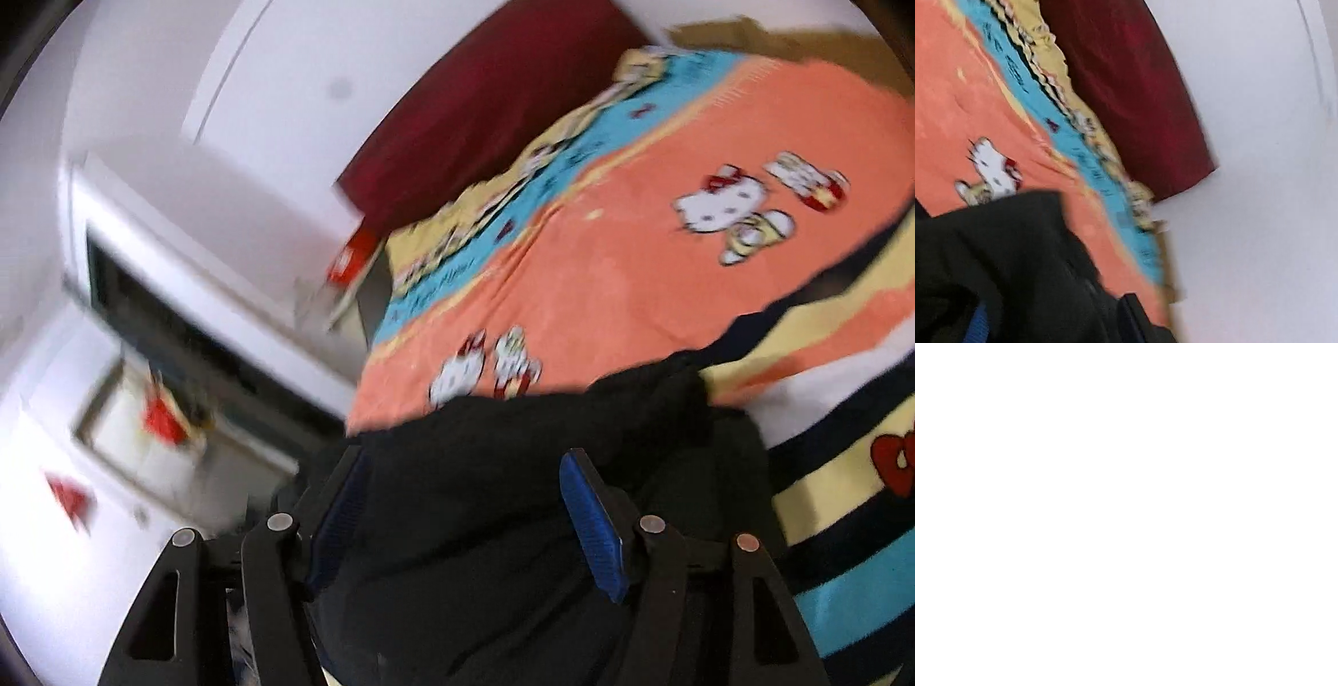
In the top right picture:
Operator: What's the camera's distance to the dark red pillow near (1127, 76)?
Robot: About 4.7 ft.
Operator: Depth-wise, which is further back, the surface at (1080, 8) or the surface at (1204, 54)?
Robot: The surface at (1204, 54).
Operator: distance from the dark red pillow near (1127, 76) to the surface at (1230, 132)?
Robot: About 2.4 ft.
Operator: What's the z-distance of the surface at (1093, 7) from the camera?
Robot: About 4.1 ft.
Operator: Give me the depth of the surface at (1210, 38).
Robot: About 4.9 ft.
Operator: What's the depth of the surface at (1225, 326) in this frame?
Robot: About 3.5 ft.
